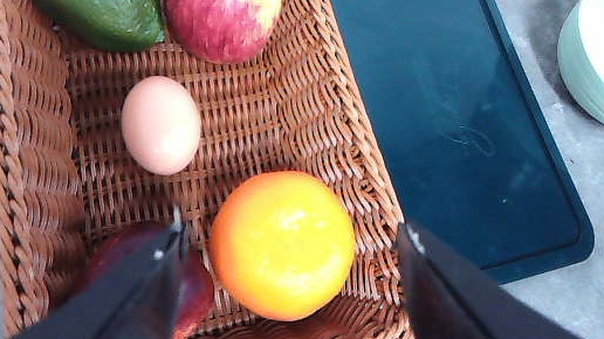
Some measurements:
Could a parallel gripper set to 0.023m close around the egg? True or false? false
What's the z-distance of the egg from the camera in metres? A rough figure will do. roughly 0.29m
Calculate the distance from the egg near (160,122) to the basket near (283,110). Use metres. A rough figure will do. roughly 0.09m
